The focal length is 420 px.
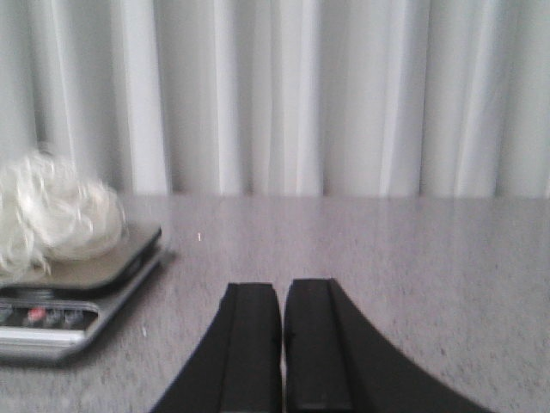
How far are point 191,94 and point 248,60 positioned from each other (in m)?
0.117

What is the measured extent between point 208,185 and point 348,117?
274 millimetres

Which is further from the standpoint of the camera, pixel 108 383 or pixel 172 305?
pixel 172 305

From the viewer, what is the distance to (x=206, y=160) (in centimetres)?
75.9

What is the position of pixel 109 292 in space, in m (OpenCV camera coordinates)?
(-0.133, 0.079, 0.348)

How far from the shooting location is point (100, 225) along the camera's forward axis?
388 mm

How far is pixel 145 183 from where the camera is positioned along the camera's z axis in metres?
0.758

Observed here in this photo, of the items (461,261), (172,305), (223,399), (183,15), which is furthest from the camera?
(183,15)

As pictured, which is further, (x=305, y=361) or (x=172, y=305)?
(x=172, y=305)

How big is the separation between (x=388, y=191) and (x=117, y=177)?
49.0 centimetres

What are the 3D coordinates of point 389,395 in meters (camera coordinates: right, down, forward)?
(0.017, 0.029, 0.063)

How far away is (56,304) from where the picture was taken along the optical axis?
0.335 metres

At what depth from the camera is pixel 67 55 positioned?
694 millimetres

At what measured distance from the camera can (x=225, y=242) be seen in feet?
1.712

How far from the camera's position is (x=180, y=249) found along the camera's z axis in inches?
19.64

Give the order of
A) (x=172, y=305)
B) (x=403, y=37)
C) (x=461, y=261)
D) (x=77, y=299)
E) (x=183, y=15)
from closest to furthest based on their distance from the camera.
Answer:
(x=77, y=299)
(x=172, y=305)
(x=461, y=261)
(x=403, y=37)
(x=183, y=15)

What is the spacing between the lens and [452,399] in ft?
0.205

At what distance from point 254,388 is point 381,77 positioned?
2.249ft

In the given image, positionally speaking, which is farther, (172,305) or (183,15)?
(183,15)

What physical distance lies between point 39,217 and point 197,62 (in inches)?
17.01

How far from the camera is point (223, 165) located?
2.419ft

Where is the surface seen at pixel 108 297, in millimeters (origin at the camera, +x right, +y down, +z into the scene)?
(-133, 82, 346)

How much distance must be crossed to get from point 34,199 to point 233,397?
362 millimetres
